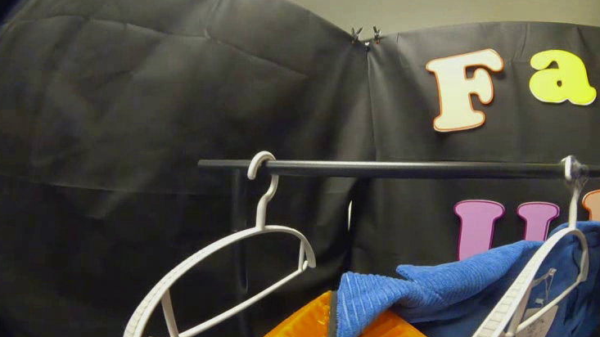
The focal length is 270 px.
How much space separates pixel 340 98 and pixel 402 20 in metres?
0.69

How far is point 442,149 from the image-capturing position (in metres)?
0.75

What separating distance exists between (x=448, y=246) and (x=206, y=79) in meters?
0.82

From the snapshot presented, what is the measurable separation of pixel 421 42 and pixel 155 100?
1022mm

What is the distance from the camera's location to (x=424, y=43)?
89.6 centimetres

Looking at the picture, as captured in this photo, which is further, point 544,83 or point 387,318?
point 544,83

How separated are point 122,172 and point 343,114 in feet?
2.35

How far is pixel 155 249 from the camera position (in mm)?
410

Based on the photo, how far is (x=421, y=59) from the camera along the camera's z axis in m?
0.89

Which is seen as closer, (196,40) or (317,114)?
(196,40)

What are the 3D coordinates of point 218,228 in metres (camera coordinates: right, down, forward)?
(-0.172, 0.138, 0.511)

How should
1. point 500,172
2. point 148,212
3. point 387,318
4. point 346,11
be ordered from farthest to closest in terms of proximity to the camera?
1. point 346,11
2. point 148,212
3. point 500,172
4. point 387,318

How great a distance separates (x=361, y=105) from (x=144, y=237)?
87.4 centimetres

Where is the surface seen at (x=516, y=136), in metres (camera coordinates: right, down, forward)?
(0.630, -0.115, 0.571)

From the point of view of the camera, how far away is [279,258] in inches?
24.81

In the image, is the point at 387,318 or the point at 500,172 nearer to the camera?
the point at 387,318

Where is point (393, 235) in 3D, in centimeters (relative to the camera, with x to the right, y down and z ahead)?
(30.1, 25.4, 79.2)

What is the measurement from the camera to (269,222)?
639mm

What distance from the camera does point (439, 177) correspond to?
22.0 centimetres

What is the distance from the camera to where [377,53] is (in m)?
1.07

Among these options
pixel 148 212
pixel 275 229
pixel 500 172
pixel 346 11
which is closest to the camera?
pixel 500 172

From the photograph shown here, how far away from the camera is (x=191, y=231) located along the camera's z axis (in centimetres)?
47.0

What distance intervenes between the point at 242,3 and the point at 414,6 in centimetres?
88.8
